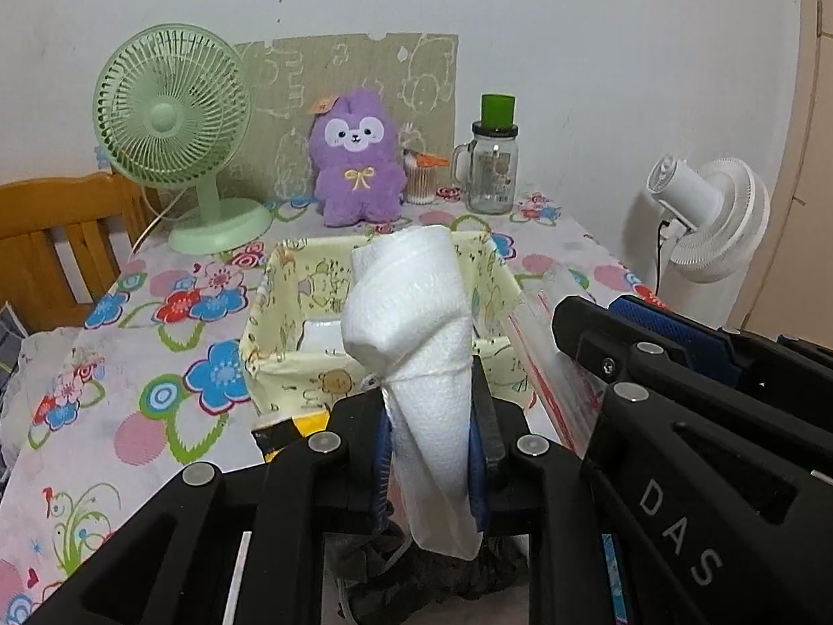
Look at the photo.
Query: Is the fabric box @ (309, 274) closer to the camera than the purple plush rabbit? Pick closer if so, farther if not.
a. closer b. farther
Result: a.
Query: In camera terms, the target is the fabric box @ (309, 274): what left/right, up/down and forward/back move should the green desk fan @ (171, 92) make to get there?
a. right 0.187 m, then down 0.206 m, then back 0.016 m b. right 0.187 m, then up 0.206 m, then back 0.016 m c. left 0.187 m, then up 0.206 m, then back 0.016 m d. left 0.187 m, then down 0.206 m, then back 0.016 m
Result: a.
Query: In the picture, does the path from the purple plush rabbit to the fabric box @ (309, 274) go down or up?
a. up b. down
Result: b.
Query: Imagine someone sliding the purple plush rabbit over to the green desk fan. Right or left, in the image?
a. left b. right
Result: a.
Query: Is the width of the purple plush rabbit too great for fingers that open to 0.061 m?
a. No b. Yes
Result: b.
